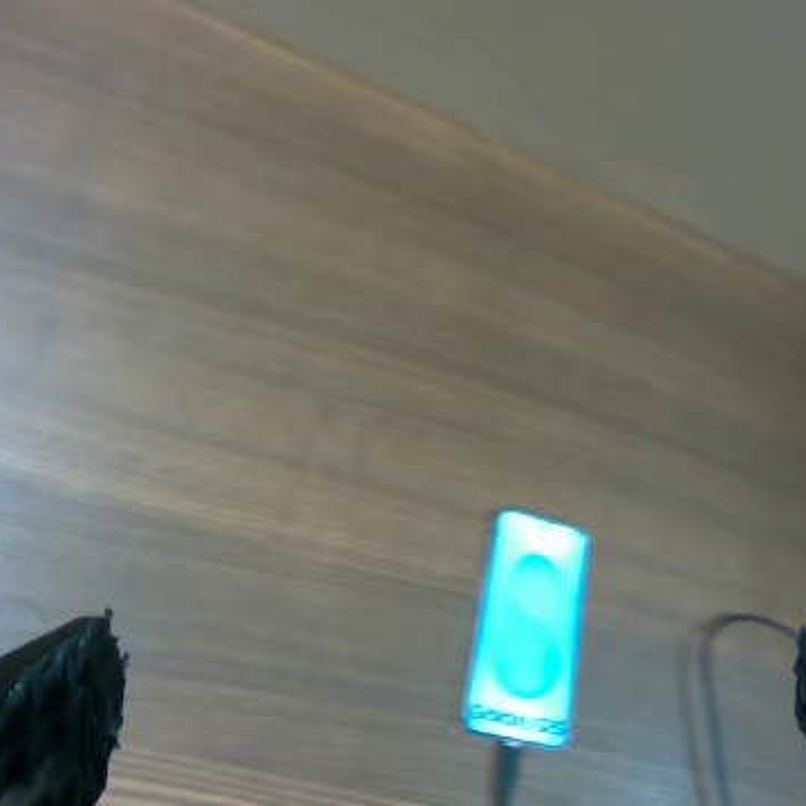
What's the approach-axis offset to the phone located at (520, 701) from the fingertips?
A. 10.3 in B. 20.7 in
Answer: A
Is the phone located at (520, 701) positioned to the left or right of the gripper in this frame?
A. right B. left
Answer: A
